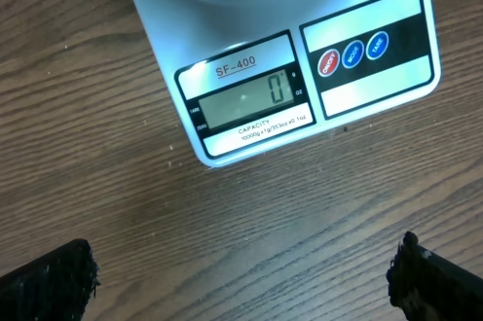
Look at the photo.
To pick up the display, how wide is it across? Tell me briefly.
The real-world width of the display is close to 1.8 centimetres.
what is distance of the display to the camera
Tell me briefly.
From the viewpoint of this photo, the display is 18.1 centimetres away.
length the display please
Tell me briefly.
At its longest, the display measures roughly 5.2 centimetres.
Measure how far the display near (260, 95) and the scale near (285, 63) are from each other. Tell me briefly.
A string stretched from the display near (260, 95) to the scale near (285, 63) would measure 2.3 centimetres.
